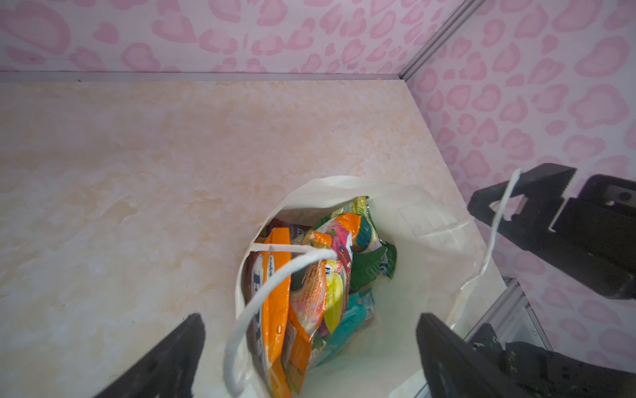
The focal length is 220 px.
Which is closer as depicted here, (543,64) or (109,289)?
(109,289)

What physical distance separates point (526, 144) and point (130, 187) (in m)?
0.923

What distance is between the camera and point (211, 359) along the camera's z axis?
12.84 inches

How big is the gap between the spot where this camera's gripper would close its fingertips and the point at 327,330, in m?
0.135

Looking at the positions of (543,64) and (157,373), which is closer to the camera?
(157,373)

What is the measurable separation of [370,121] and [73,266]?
66.4 cm

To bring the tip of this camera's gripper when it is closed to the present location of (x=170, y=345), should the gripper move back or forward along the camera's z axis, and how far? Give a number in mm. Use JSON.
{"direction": "back", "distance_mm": 19}

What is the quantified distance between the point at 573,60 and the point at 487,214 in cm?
65.8

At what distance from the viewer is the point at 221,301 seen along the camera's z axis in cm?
35.4

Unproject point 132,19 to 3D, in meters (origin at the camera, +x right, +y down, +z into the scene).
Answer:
(-0.287, -0.271, 0.358)

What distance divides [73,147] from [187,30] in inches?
10.39

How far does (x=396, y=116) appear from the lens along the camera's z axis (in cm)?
69.7

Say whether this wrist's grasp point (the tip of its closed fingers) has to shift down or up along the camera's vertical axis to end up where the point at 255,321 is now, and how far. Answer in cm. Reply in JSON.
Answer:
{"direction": "down", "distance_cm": 4.1}

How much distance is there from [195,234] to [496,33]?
2.860 feet

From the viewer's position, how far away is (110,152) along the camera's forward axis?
0.355 metres

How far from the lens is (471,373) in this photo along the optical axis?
65 mm

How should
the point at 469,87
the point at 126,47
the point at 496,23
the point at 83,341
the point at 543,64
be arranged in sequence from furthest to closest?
the point at 469,87 > the point at 496,23 > the point at 543,64 > the point at 126,47 > the point at 83,341

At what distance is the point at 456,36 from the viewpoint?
67.3 centimetres

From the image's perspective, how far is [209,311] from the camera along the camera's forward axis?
13.51 inches

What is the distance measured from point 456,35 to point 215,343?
0.949 metres

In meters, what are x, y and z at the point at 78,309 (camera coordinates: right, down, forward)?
(-0.301, 0.133, 0.286)

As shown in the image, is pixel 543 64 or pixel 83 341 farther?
pixel 543 64

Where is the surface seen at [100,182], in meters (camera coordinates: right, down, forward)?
(-0.321, -0.023, 0.338)

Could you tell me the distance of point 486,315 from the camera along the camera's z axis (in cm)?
59.4

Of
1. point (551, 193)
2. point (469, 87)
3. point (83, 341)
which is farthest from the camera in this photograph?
point (469, 87)

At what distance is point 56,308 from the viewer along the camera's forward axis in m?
0.279

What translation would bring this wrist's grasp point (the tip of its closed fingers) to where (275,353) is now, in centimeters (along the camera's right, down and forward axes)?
(-2.7, 6.0, 7.8)
